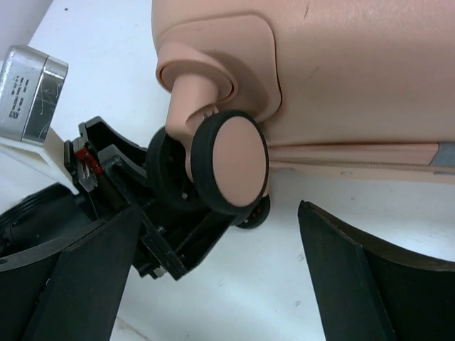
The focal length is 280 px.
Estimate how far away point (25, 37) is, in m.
0.567
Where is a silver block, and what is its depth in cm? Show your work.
Pixel: (28, 96)
Edge pixels: (12, 139), (40, 52)
Size in the image = √((40 - 12)² + (139 - 52)²) = 91 px
Real size ≈ 4.5 cm
Distance from the camera = focal length · real size / size in the image = 280 · 4.5 / 91 = 13.8 cm
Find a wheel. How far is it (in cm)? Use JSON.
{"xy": [231, 163], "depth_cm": 15.2}
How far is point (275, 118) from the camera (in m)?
0.180
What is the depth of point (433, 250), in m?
0.264
